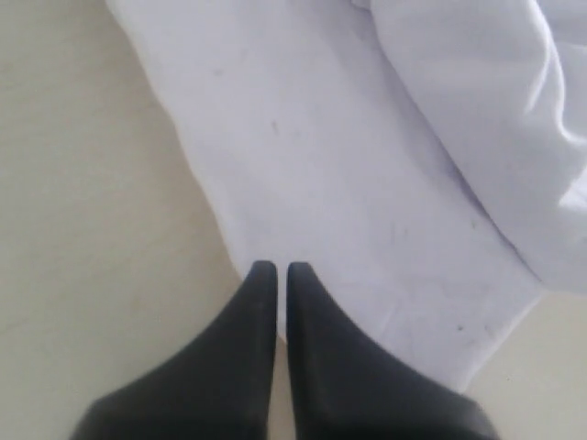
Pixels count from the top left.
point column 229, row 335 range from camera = 8.6 cm
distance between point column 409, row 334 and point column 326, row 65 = 11.4 cm
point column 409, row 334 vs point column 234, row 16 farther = Point column 409, row 334
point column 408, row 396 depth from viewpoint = 6.6 cm
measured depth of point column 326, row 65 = 17.7 cm
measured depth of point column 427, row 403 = 6.4 cm
